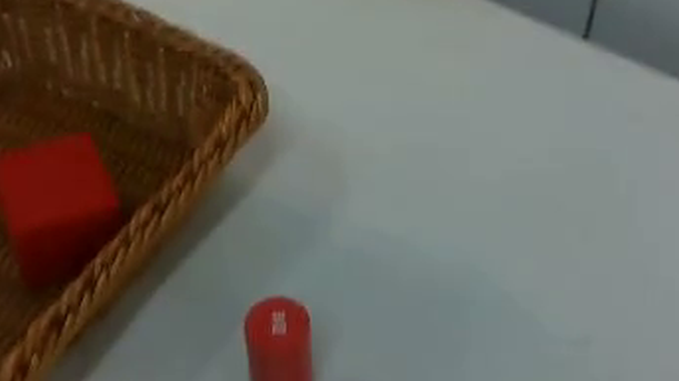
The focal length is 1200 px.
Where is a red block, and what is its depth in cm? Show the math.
Position in the image: (54, 188)
Opposite edges: (5, 226), (115, 193)
Apparent size = √((115 − 5)² + (226 − 193)²) = 115 px
Actual size ≈ 5.3 cm
Distance = focal length × actual size / apparent size = 1200 × 5.3 / 115 = 55.3 cm
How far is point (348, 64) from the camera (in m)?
0.71
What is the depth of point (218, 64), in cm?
62.2
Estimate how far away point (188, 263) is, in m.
0.63
